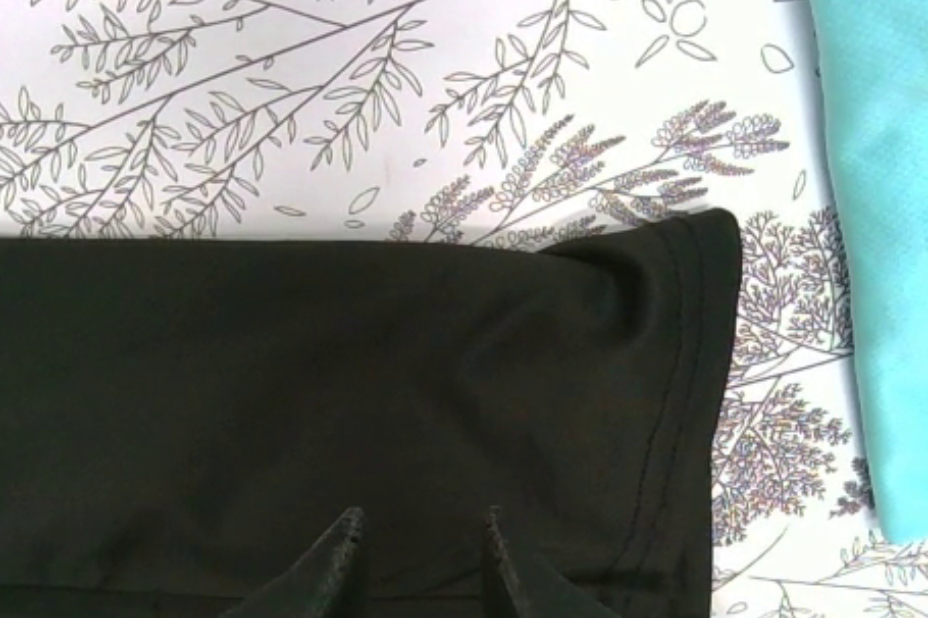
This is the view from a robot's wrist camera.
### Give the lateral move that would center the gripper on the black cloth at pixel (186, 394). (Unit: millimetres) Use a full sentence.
The arm's lateral step to align the jaws with the black cloth at pixel (186, 394) is 64 millimetres to the left.

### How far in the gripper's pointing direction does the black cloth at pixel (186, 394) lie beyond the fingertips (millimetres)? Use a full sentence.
The approach-axis offset between the TCP and the black cloth at pixel (186, 394) is 60 millimetres.

